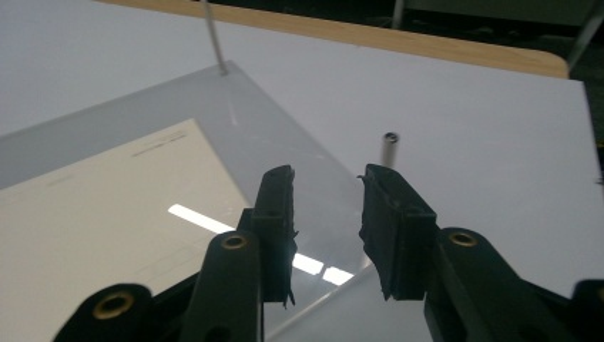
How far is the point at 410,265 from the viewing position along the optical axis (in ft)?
0.244

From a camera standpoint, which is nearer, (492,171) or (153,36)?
(492,171)

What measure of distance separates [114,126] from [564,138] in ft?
1.134

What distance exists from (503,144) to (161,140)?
0.254 metres

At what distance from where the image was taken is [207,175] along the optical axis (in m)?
0.212

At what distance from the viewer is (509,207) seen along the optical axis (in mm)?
183

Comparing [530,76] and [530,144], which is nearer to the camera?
[530,144]

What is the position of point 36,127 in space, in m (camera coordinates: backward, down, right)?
(-0.259, -0.036, -0.223)

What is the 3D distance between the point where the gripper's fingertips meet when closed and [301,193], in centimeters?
8.6

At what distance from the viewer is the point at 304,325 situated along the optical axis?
144 mm

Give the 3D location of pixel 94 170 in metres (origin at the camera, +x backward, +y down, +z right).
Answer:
(-0.220, 0.000, -0.148)

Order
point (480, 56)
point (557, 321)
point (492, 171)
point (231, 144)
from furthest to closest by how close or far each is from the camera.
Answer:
point (480, 56)
point (231, 144)
point (492, 171)
point (557, 321)

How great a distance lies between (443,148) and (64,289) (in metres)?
0.245

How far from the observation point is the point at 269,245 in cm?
7.3

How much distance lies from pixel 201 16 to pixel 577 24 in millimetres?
1573

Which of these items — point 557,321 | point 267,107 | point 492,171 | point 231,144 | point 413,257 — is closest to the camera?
point 557,321

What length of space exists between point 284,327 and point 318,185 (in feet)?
0.287

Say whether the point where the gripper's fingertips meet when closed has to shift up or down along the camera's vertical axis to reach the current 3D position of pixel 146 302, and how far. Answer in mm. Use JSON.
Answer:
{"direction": "down", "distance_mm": 18}

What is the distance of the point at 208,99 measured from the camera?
277 millimetres

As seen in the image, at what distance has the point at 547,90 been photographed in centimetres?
26.1

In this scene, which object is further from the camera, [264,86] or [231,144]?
[264,86]

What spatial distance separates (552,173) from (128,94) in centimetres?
34.3

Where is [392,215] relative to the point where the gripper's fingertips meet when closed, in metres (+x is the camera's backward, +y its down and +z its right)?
(0.036, 0.005, 0.014)

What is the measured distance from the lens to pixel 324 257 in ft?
0.548

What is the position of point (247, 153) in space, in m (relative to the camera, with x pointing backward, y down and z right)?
(-0.226, -0.013, -0.040)

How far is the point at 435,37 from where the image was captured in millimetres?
382

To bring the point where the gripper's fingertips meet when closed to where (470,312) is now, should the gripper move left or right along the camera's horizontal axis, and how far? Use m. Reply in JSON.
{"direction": "right", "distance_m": 0.020}
